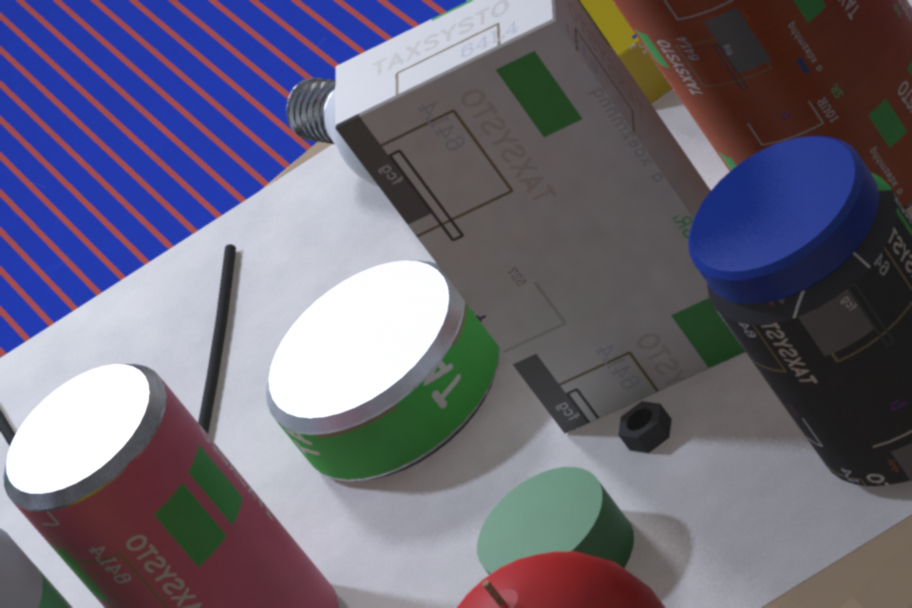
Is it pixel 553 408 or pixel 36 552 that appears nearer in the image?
pixel 553 408

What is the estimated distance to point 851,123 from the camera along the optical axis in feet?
4.787

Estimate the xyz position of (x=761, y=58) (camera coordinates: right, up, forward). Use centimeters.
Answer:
(10.4, 8.4, 143.9)

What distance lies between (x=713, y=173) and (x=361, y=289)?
5.43 inches

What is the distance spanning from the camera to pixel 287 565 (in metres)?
1.470

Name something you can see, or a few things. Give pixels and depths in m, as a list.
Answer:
- can [381, 371]: 1.527 m
- cylinder [555, 521]: 1.433 m

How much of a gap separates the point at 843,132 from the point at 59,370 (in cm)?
39.8

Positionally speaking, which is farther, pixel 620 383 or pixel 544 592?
pixel 620 383

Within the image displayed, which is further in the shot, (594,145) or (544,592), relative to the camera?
(594,145)

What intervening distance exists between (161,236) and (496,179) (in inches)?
70.59

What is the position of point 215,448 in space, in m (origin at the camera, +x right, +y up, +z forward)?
(-0.083, -0.050, 1.454)

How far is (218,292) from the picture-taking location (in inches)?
66.57

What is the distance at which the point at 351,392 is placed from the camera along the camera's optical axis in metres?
1.527

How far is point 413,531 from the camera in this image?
1.510m

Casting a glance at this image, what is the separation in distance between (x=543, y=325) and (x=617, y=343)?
0.090ft

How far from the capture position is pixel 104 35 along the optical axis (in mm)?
3480

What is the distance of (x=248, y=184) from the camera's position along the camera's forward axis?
3194mm

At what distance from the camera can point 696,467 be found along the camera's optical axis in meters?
1.450
